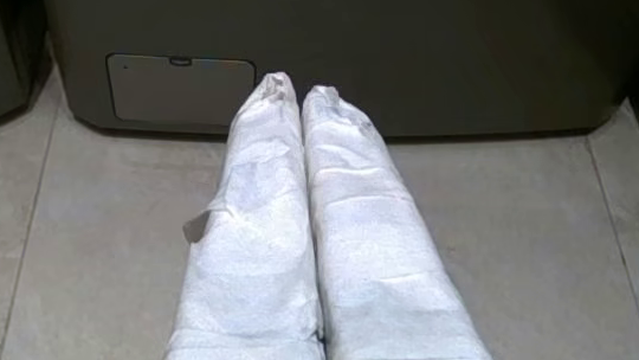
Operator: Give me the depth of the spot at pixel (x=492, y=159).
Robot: approx. 95.9 centimeters
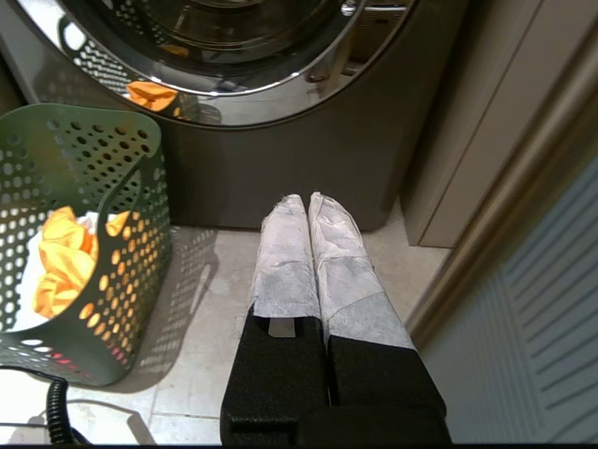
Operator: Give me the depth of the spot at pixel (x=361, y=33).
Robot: approx. 54.1 centimeters
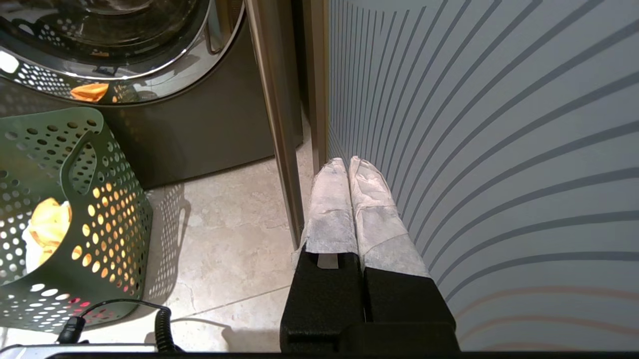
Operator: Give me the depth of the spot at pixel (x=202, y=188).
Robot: approx. 89.9 centimeters
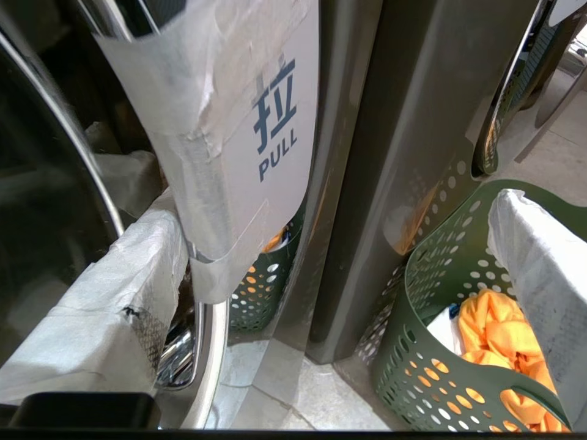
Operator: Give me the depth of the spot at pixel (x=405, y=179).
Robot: approx. 29.7 centimeters
